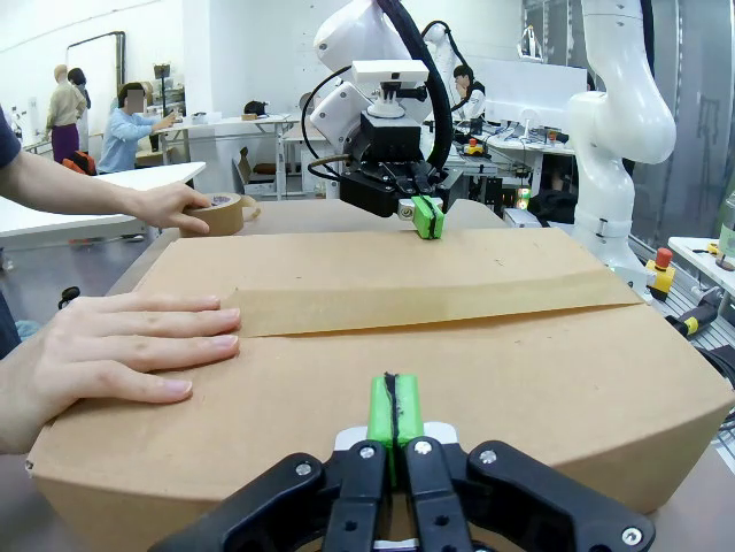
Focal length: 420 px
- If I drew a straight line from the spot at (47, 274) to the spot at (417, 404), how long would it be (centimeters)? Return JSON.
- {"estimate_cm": 337.6}
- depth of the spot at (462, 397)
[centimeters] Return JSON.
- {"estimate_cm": 17.6}
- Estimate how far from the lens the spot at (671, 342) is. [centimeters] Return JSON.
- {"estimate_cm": 20.2}
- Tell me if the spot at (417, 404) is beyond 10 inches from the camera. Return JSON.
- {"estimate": false}
